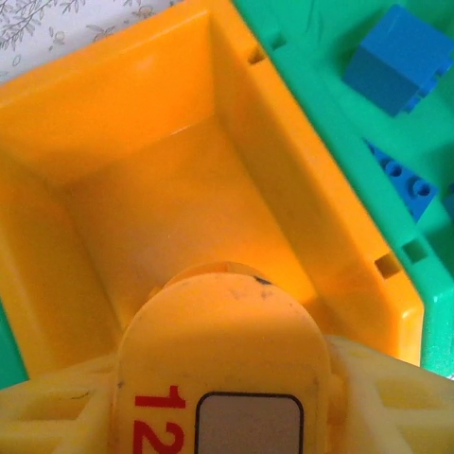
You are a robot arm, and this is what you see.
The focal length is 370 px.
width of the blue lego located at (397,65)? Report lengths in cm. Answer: 4.2 cm.
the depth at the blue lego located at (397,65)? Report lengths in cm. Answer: 18.2 cm.
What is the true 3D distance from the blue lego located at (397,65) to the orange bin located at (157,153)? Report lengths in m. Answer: 0.133 m.
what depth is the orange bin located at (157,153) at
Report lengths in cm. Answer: 20.8 cm.
